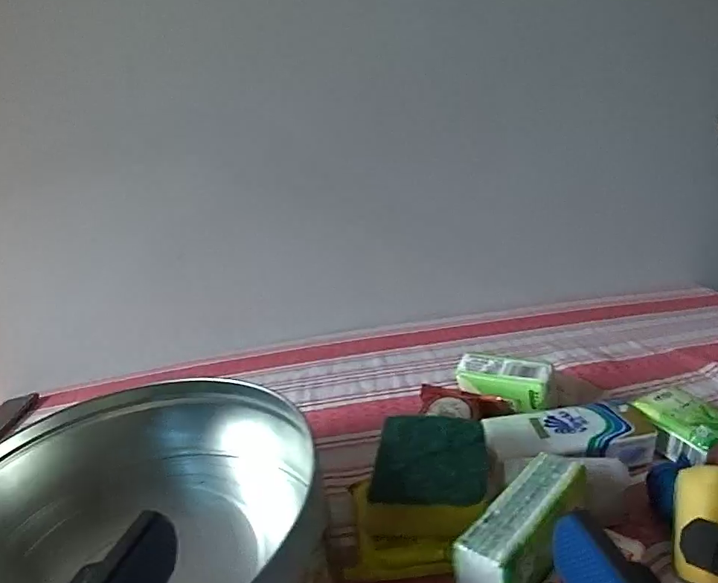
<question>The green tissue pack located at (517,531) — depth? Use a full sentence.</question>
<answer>The estimated depth of the green tissue pack located at (517,531) from the camera is 11.4 cm.</answer>
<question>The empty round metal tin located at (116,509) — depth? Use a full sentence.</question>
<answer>The estimated depth of the empty round metal tin located at (116,509) from the camera is 23.4 cm.</answer>
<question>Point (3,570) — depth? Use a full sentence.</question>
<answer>The estimated depth of point (3,570) from the camera is 16.4 cm.</answer>
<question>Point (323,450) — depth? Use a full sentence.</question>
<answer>The estimated depth of point (323,450) from the camera is 30.0 cm.</answer>
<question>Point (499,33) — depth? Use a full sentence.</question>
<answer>The estimated depth of point (499,33) from the camera is 43.7 cm.</answer>
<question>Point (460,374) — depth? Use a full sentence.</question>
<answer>The estimated depth of point (460,374) from the camera is 25.1 cm.</answer>
